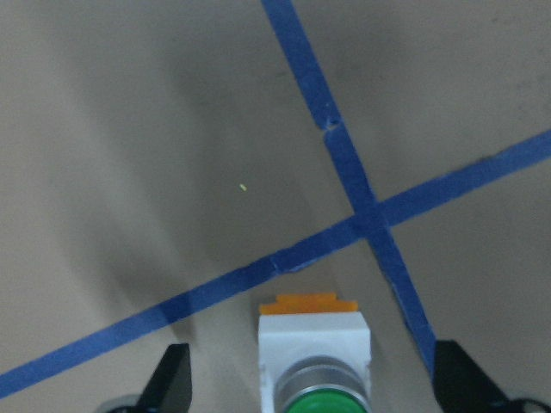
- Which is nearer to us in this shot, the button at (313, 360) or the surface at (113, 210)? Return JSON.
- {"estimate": "button at (313, 360)"}
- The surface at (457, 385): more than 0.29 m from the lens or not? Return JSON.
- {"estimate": false}
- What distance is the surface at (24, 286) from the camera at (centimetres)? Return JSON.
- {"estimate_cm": 16.8}
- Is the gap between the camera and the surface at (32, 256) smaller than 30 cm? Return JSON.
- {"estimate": true}
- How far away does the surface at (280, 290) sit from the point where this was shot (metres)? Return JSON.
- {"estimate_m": 0.167}
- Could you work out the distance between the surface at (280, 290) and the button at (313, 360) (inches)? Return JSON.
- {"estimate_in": 1.5}
